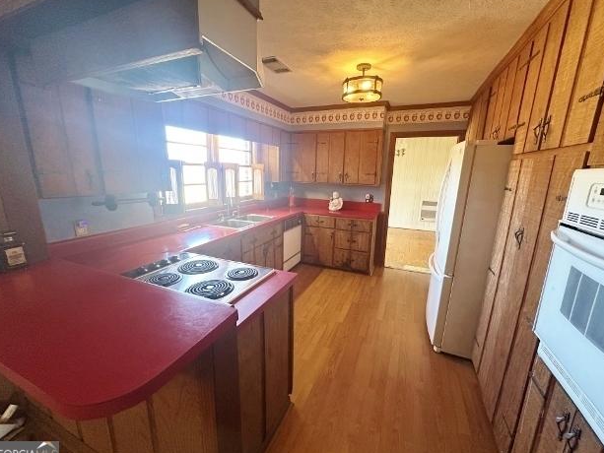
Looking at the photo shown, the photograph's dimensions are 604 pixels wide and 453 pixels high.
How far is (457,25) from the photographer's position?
5.28 feet

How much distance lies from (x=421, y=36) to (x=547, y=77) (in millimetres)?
840

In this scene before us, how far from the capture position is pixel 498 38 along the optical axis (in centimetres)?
175

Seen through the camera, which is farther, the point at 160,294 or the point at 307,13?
the point at 307,13

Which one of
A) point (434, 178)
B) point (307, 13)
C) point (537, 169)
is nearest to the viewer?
point (537, 169)

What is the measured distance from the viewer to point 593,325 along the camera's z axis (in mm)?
702

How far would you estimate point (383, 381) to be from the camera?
1817mm

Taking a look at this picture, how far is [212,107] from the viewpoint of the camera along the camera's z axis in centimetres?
260

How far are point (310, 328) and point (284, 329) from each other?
1114 millimetres

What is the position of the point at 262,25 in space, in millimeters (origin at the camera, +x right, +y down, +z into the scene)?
(-260, -1335, 1661)

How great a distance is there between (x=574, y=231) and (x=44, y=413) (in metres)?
2.59

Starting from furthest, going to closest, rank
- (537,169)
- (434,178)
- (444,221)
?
1. (434,178)
2. (444,221)
3. (537,169)

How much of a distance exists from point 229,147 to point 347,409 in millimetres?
2926

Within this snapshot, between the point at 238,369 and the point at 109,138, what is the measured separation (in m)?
1.60

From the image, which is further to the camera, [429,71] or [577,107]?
[429,71]

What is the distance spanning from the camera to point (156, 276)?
1.39 meters

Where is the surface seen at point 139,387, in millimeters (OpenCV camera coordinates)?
(-369, 367, 564)

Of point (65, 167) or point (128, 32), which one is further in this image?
point (65, 167)

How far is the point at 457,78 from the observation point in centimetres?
251

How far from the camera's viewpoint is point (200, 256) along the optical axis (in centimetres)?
173

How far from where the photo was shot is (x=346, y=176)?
3.84 meters

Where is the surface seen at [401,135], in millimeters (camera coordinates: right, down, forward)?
(1475, -1343, 3672)

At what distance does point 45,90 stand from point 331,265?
3.37 metres
